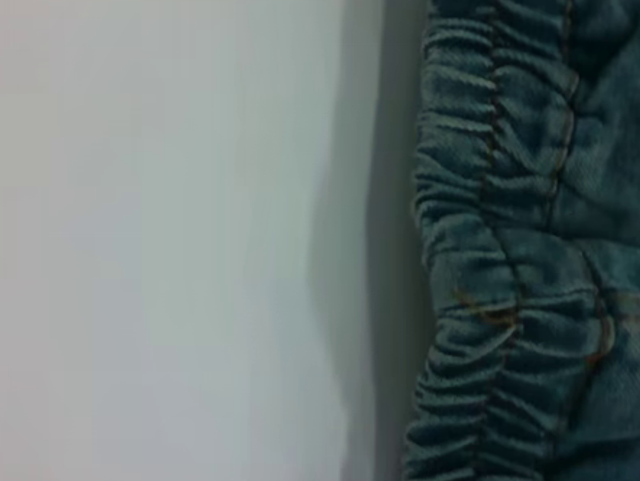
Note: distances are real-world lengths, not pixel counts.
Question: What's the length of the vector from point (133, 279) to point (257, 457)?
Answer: About 0.045 metres.

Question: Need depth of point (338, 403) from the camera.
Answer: About 0.195 metres.

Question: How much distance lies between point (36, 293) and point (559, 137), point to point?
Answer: About 0.131 metres.

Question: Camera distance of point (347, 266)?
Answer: About 0.201 metres.

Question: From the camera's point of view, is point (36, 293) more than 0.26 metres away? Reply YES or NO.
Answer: NO.

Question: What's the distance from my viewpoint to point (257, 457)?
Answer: About 0.183 metres.

